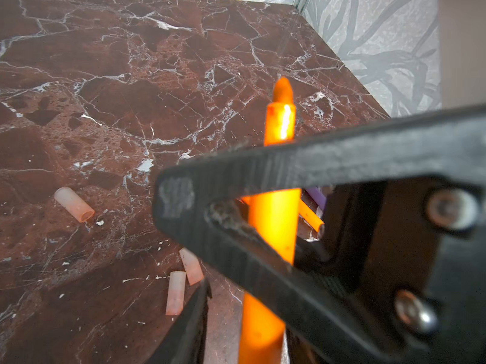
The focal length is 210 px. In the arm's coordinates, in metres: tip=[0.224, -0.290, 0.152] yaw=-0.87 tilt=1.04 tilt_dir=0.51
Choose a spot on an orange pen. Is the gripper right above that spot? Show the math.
Orange pen: pixel (274, 221)
Going straight down, the gripper lands at: (200, 307)
Gap right in the image ≈ -0.006 m (as if seen from straight overhead; perspective puts the point's pixel right of the landing spot)
Gap up in the image ≈ 0.017 m
Image right, in the arm's axes = (cos(yaw), sin(yaw)) = (cos(-0.87), sin(-0.87)) = (0.645, -0.764)
Image up, in the arm's axes = (-sin(yaw), cos(yaw)) = (0.764, 0.645)
Move = gap right × image right + gap up × image up = -0.006 × (0.645, -0.764) + 0.017 × (0.764, 0.645) = (0.009, 0.016) m
Goal = tip + move = (0.224, -0.290) + (0.009, 0.016) = (0.233, -0.274) m
Length of the move = √(0.009² + 0.016²) = 0.018 m
Lined up (within 0.02 m)? 0.018 < 0.02, so yes
